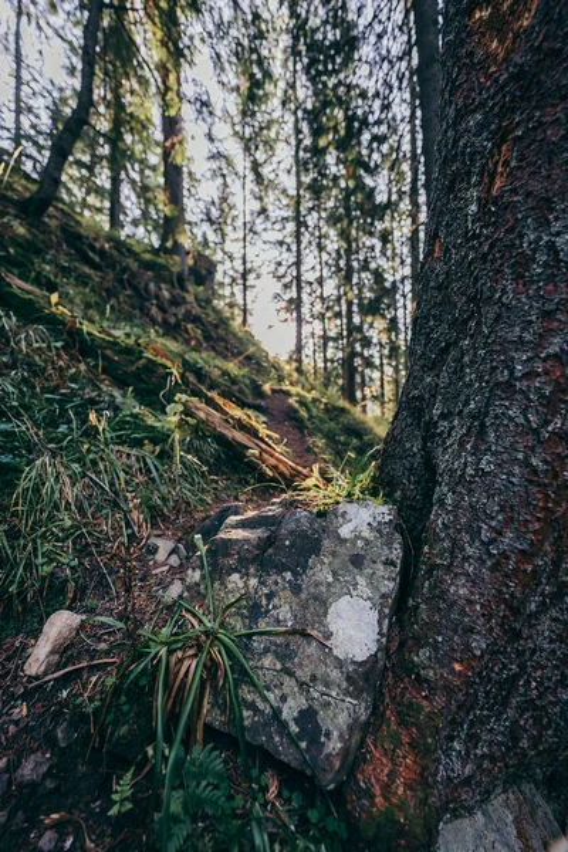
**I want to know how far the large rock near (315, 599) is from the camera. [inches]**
27.1 in

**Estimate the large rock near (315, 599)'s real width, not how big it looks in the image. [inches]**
17.5 in

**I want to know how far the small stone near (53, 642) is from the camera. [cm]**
70.0 cm

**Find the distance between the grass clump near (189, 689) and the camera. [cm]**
57.5 cm

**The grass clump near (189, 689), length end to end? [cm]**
46.1 cm

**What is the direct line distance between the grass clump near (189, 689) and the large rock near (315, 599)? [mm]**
228 mm

